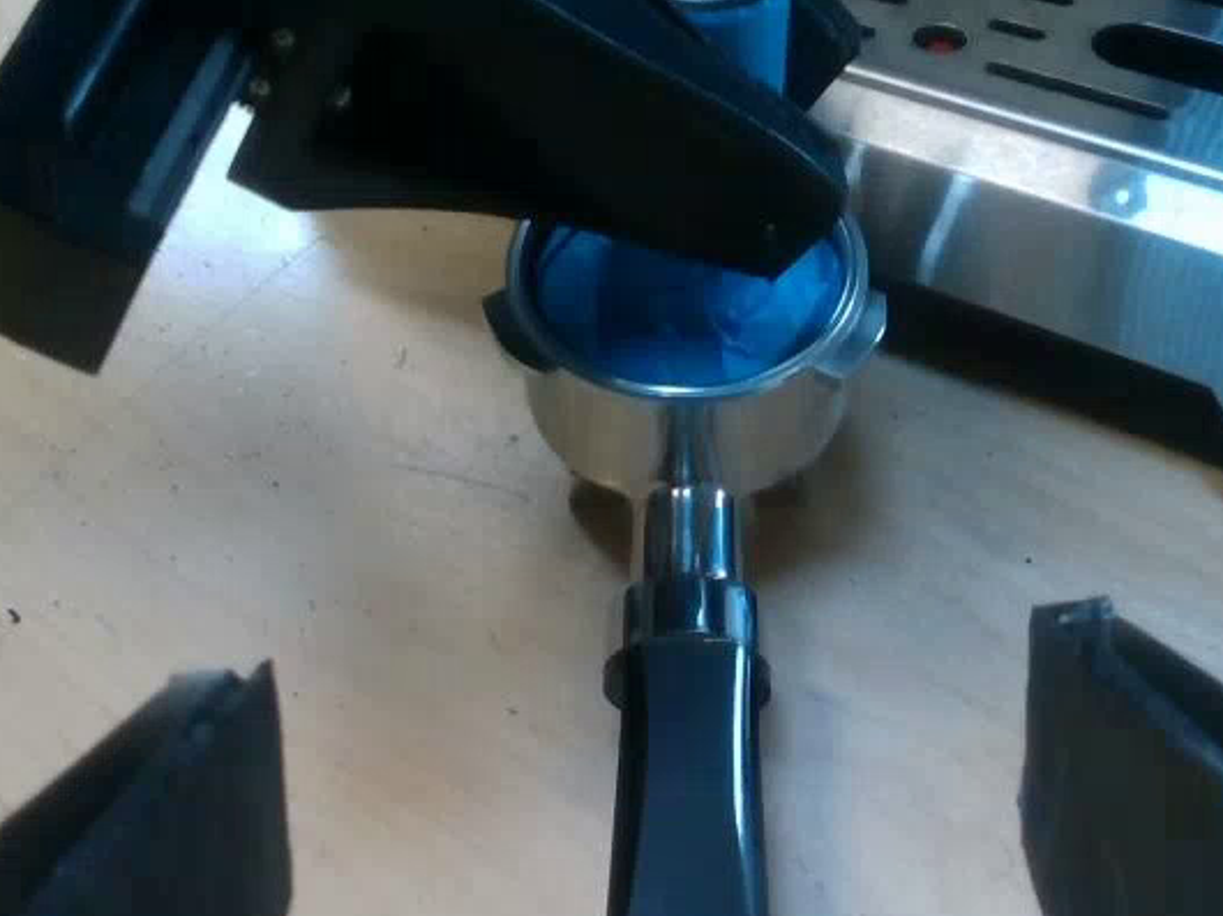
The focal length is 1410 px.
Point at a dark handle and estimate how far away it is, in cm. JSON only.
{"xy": [691, 695], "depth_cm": 21.0}
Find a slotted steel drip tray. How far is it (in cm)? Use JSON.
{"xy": [1090, 109], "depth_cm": 26.9}
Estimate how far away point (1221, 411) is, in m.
0.26
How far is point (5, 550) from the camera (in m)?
0.28
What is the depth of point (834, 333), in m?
0.23
